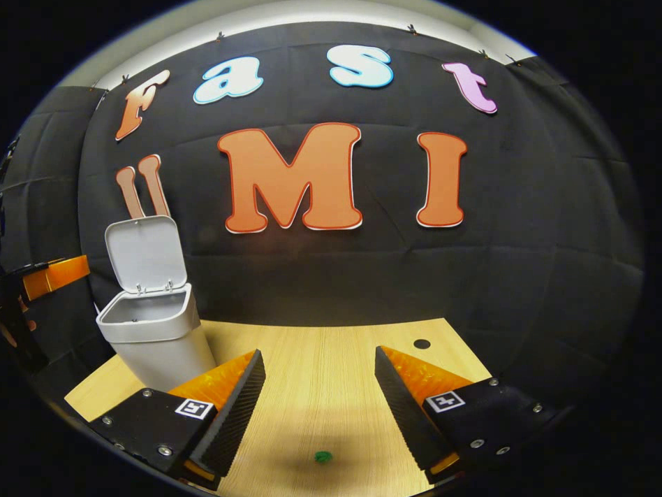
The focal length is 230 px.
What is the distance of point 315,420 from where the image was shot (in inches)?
12.48

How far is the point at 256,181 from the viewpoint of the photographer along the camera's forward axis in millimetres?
552

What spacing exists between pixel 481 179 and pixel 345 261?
1.741ft

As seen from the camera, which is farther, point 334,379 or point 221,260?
point 221,260

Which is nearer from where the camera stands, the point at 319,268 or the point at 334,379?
the point at 334,379

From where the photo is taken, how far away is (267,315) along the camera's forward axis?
26.98 inches

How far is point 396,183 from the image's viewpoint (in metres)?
0.570

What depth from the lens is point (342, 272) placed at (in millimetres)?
640

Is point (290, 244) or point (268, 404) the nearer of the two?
point (268, 404)

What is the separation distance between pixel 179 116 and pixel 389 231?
0.753 m

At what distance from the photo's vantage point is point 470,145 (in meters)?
0.531

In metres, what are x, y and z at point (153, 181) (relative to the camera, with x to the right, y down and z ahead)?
(-0.529, -0.239, 0.492)

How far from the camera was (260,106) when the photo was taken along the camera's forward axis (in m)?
0.483

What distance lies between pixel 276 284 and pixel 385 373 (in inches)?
22.42

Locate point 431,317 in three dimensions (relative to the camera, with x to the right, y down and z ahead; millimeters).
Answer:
(356, 269, 697)

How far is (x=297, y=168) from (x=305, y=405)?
640 mm

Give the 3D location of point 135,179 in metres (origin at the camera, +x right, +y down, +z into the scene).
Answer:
(-0.611, -0.260, 0.474)

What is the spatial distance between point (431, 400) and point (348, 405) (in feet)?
1.367

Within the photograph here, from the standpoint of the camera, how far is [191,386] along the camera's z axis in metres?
0.080

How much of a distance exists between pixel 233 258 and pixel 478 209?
2.552 ft

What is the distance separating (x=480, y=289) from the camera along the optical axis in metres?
0.664
